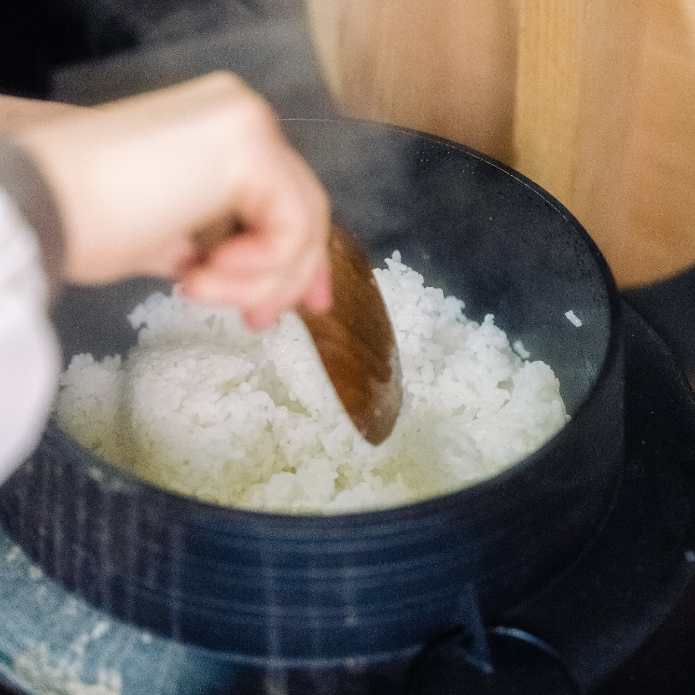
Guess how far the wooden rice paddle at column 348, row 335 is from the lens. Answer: 48.7 cm
